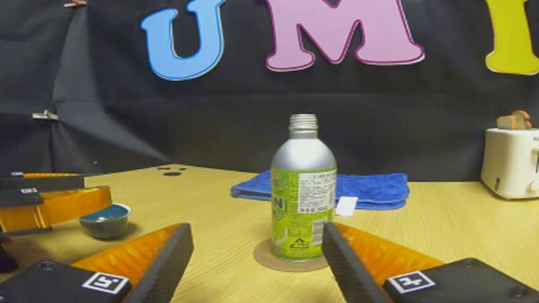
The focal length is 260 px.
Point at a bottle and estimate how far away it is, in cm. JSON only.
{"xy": [302, 199], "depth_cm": 22.6}
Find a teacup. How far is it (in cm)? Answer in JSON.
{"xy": [104, 222], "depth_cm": 27.0}
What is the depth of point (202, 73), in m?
0.663
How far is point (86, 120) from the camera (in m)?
0.677
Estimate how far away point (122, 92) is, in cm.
71.4
